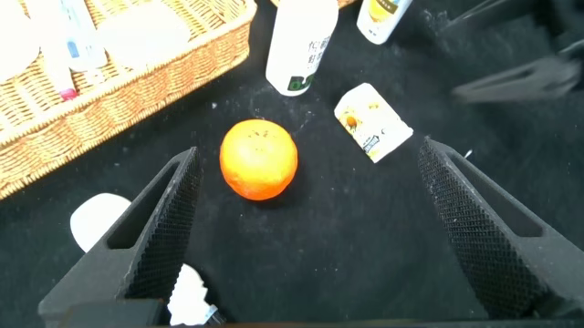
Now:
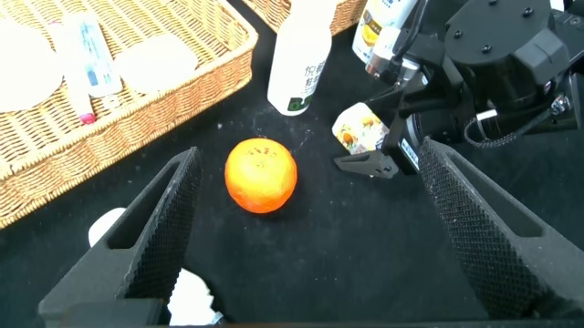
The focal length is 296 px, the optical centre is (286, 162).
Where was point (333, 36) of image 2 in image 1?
[340, 9]
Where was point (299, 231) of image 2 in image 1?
[299, 220]
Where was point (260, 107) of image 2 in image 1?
[258, 86]
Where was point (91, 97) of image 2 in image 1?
[72, 71]
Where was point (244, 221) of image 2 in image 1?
[240, 208]
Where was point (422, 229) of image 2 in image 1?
[427, 218]
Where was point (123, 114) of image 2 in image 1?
[107, 90]
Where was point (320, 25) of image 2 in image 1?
out of view
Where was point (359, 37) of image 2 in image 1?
[364, 13]
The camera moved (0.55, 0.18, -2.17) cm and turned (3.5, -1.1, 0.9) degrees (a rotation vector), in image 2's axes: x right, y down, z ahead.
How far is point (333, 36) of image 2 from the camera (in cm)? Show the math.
In image 1: (340, 9)
Lens distortion: small
With the camera's turn undone = (340, 9) rotated by (-3.5, 1.1, -0.9) degrees = (342, 30)
Parallax in x = 342 - 333 = 9 px, too small to triangulate
Depth by eye ~ 47.0 cm
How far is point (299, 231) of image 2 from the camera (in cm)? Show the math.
In image 1: (299, 220)
Lens distortion: small
With the camera's turn undone = (299, 220) rotated by (-3.5, 1.1, -0.9) degrees = (306, 239)
Parallax in y = 239 - 231 = 8 px, too small to triangulate
Depth by eye ~ 31.9 cm
